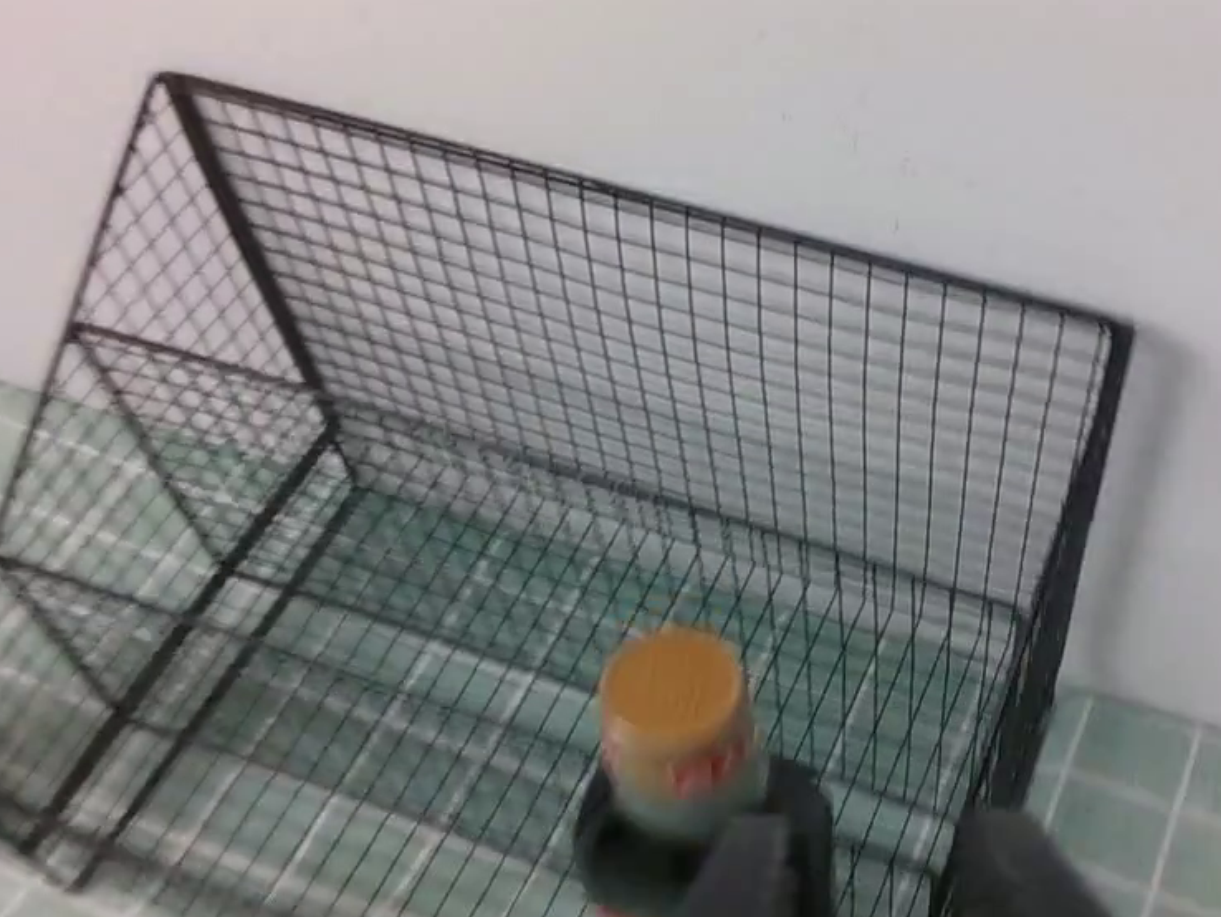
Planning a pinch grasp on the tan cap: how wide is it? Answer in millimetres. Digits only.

34

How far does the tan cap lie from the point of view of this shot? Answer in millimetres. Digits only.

350

